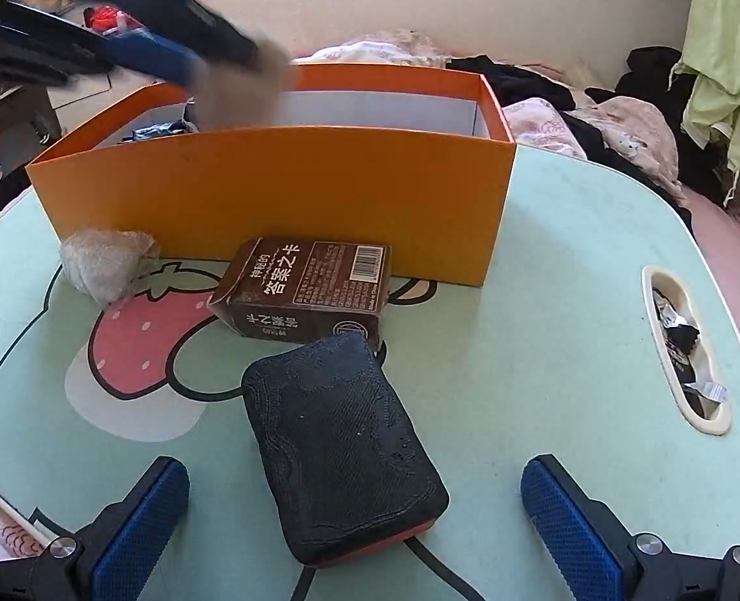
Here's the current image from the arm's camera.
What's the distance to the surface at column 79, row 183 from the camera position? Use cm. -> 15.2 cm.
What's the distance to the black pouch @ column 342, row 450 from the camera position? Use cm. -> 8.8 cm.
Next, the distance between the black pouch @ column 342, row 450 and the worktop @ column 548, row 335. Use cm. -> 10.4 cm.
Estimate the camera's range to the orange box @ column 276, row 198. Use cm. -> 15.0 cm.
How far does the camera sit from the worktop @ column 548, row 335? Use cm. -> 15.2 cm.
Checking: how far is the surface at column 391, row 147 from my camera right now? Use cm. -> 12.9 cm.
Give the depth of the surface at column 217, row 534 relative to the camera. Use cm. -> 9.4 cm.
